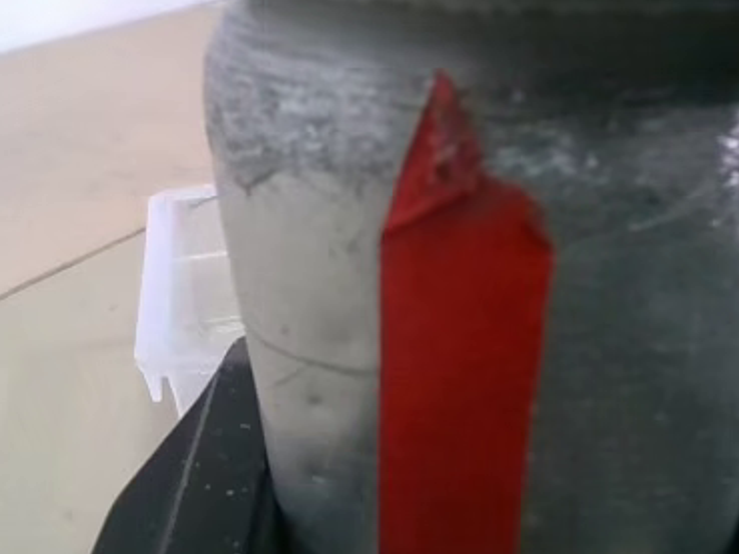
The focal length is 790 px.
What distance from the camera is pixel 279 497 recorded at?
65mm

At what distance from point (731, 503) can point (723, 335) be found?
0.016 meters

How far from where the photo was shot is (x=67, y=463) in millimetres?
206

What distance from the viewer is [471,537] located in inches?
2.22

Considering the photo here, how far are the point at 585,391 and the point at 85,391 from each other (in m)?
0.208

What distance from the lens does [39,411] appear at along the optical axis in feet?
0.745

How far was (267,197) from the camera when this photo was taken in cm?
5.7

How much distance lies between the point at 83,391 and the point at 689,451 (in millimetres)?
210

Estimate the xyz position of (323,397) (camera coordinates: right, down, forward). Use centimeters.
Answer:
(-0.3, 0.9, 5.7)

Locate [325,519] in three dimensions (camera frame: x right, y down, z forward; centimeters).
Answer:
(-0.3, 1.9, 6.2)

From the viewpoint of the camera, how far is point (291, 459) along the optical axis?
0.201 ft

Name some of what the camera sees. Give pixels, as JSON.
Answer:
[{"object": "smooth red strip", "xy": [457, 471]}, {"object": "box", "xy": [183, 305]}, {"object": "jar", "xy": [551, 333]}]

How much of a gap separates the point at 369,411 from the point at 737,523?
0.033 meters

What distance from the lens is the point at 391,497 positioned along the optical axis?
0.056 meters

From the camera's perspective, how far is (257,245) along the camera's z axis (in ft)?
0.191
